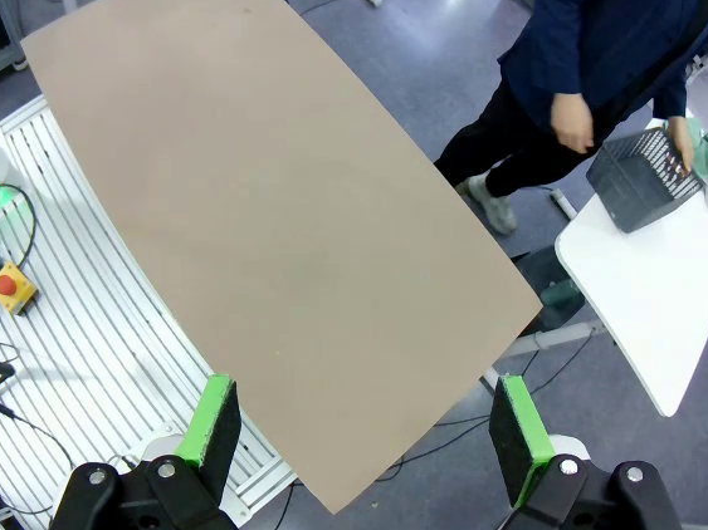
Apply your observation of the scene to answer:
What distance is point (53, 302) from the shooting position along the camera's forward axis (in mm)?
773

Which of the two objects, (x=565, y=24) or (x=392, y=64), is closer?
(x=565, y=24)

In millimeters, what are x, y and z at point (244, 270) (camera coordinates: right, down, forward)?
(-186, 10, 763)

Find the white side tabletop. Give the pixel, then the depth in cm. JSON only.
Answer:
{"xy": [652, 297], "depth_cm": 104.3}

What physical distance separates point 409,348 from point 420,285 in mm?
122

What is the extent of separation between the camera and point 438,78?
2.238m

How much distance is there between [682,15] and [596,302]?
0.697m

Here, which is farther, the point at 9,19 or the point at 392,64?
the point at 392,64

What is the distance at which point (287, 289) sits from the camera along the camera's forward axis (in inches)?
30.47

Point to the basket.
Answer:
(636,185)

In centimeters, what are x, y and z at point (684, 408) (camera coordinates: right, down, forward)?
(197.0, 85.3, 211.1)

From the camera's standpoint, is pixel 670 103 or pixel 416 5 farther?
pixel 416 5

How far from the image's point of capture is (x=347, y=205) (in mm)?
854

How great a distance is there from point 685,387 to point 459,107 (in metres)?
1.716

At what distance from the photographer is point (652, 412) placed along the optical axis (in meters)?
2.020

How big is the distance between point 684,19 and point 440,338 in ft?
2.869

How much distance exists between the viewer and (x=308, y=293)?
0.783 metres

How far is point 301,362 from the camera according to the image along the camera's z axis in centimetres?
74.4

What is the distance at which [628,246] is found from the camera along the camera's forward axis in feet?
3.490
